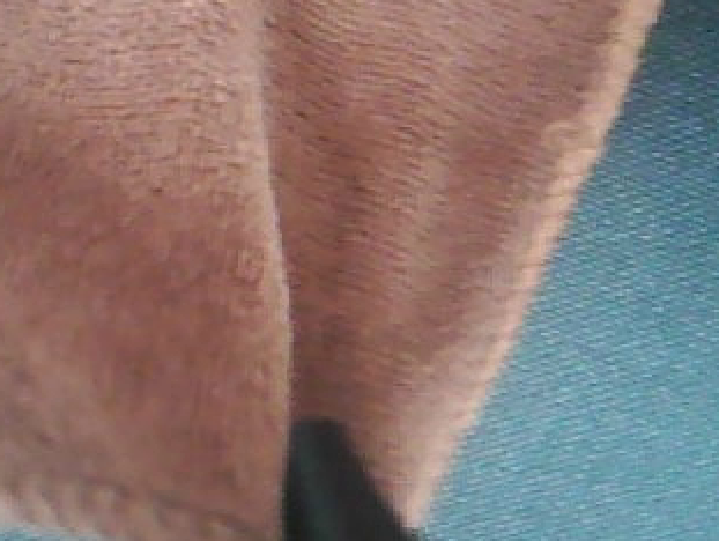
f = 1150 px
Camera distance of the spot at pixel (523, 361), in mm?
230 millimeters
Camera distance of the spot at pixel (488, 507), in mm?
248 millimeters
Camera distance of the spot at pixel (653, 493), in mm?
244 millimeters
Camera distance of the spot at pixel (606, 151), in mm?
208 millimeters
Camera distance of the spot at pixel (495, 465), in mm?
243 millimeters
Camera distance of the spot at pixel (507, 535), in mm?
252 millimeters
